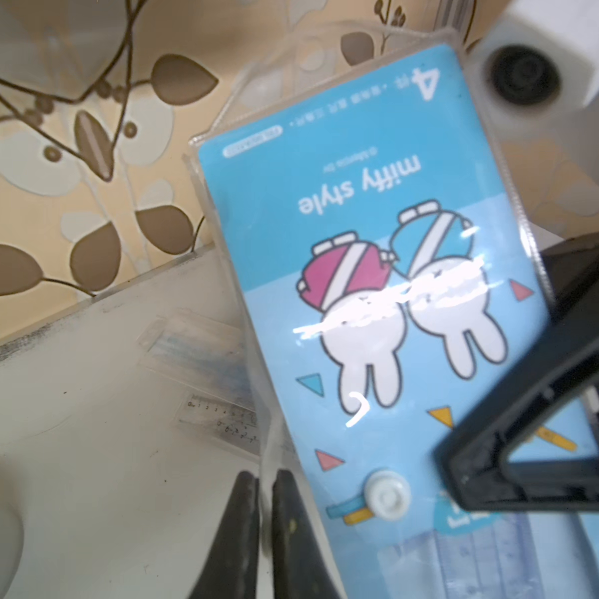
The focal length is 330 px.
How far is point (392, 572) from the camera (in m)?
0.095
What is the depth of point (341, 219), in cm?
9.3
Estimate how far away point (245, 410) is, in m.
0.359
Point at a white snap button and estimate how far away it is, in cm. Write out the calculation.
Location: (385, 487)
Edge pixels: (364, 487), (410, 503)
Span in the image = sqrt((410 - 364)^2 + (503 - 487)^2) = 49 px
Real span ≈ 1.3 cm
Depth = focal length * real span / span in the image = 330 * 1.3 / 49 = 8.8 cm
